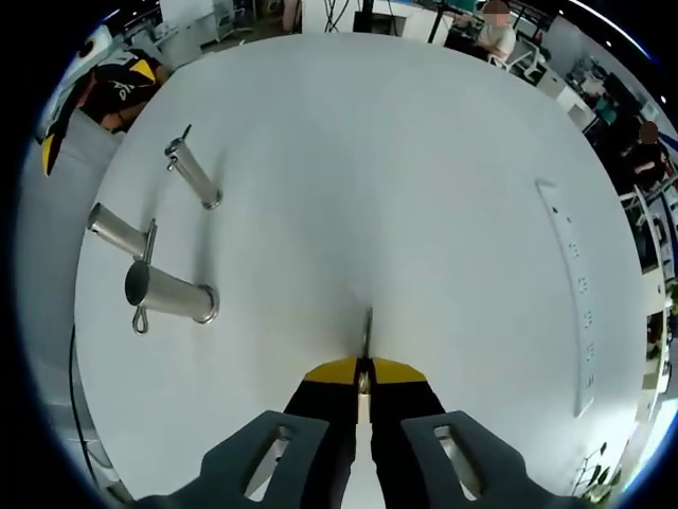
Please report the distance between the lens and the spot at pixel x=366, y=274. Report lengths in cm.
About 13.8 cm.
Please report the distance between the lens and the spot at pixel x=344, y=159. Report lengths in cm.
About 16.5 cm.
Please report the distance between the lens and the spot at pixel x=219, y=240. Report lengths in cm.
About 13.6 cm.
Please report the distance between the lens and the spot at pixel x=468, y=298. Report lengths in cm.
About 13.9 cm.
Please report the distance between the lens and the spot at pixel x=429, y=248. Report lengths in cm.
About 14.7 cm.
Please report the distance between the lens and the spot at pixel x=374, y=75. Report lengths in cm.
About 22.0 cm.
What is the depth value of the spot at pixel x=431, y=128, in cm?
About 19.1 cm from the camera.
